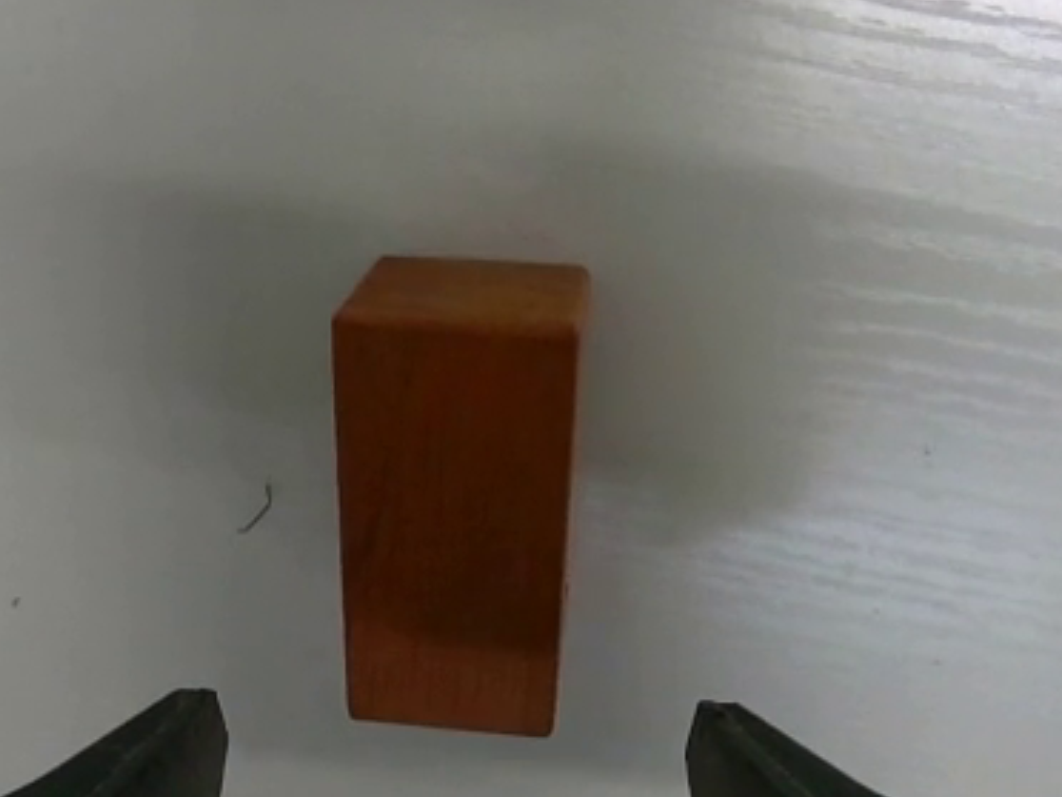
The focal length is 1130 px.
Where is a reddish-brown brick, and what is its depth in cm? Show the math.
Pixel: (458, 495)
Opposite edges: (339, 483), (570, 502)
Size in the image = sqrt((570 - 339)^2 + (502 - 483)^2) = 232 px
True size ≈ 2.9 cm
Depth = focal length * true size / size in the image = 1130 * 2.9 / 232 = 14.1 cm
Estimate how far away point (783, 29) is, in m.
0.136
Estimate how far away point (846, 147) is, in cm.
14.2
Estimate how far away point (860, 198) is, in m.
0.144
